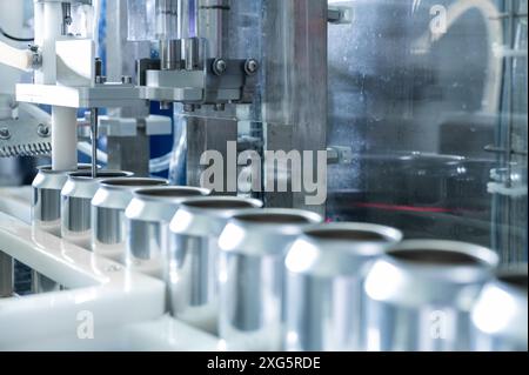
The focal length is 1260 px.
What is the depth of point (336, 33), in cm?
137.7
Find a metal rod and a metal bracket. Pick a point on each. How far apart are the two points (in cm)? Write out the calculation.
Metal rod: at (94, 140), depth ≈ 100.6 cm
Metal bracket: at (200, 82), depth ≈ 103.0 cm
Offset in the image plane ≈ 9.6 cm
Depth offset = 103.0 - 100.6 = 2.4 cm
Distance = sqrt(offset in the image plane^2 + depth offset^2) = sqrt(9.6^2 + 2.4^2) = 9.9 cm
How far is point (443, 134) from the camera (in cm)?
126.3
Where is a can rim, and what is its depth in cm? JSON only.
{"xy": [441, 255], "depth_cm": 70.6}
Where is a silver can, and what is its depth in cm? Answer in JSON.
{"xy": [256, 275], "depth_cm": 72.1}
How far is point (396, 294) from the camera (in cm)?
65.8
